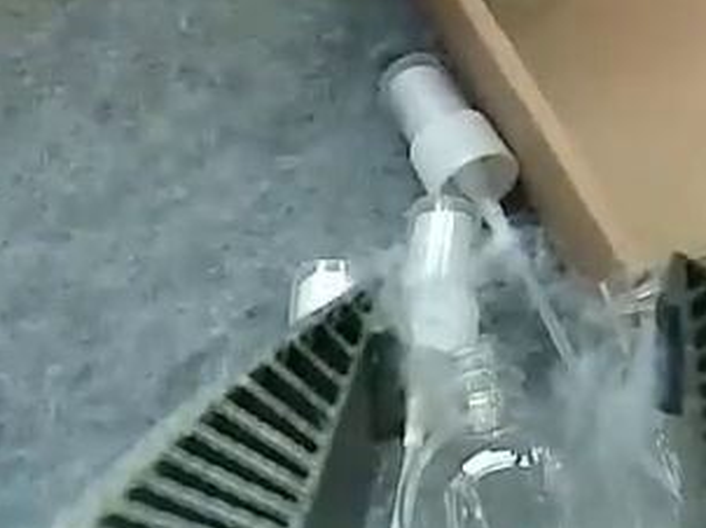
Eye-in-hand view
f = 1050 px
From where the camera sits, does point (499, 75) lie nearer than point (181, 96)? Answer yes or no.
Yes
Hey, which is nearer the camera, point (277, 176) or point (398, 515)?
point (398, 515)
How far back from the lens is point (5, 146) in m?
0.287
Can you tell how far point (157, 288) is from the camera in m?
0.261
Work out how far point (370, 160) is from the camera's viewpoint. (in m)
0.273
distance point (370, 160) and point (277, 176)
(in m)
0.024
